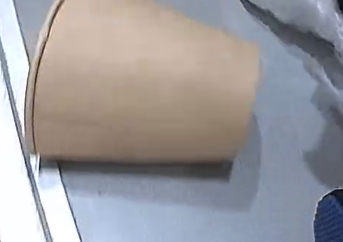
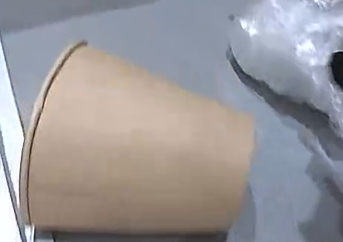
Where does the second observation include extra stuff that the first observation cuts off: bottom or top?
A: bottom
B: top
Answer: B: top
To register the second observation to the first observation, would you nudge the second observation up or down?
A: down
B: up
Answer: B: up
